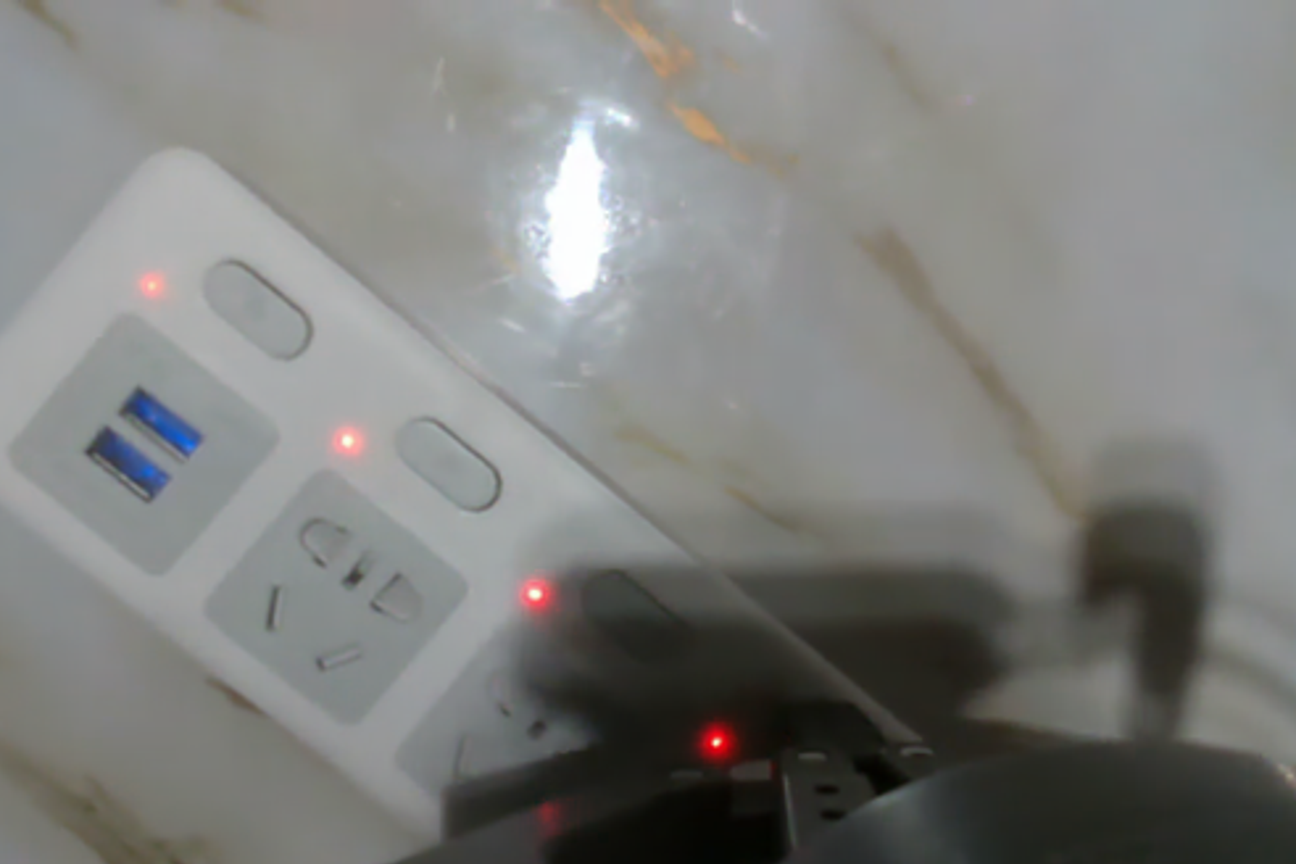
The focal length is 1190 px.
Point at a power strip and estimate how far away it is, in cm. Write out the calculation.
Pixel: (235, 435)
Edges: (45, 282), (513, 659)
Size in pixels = sqrt((513 - 45)^2 + (659 - 282)^2) = 601 px
Real size: about 10.3 cm
Distance = focal length * real size / size in pixels = 1190 * 10.3 / 601 = 20.4 cm
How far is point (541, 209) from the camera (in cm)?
23.6
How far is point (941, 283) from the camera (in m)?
0.24
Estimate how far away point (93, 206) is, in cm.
23.3
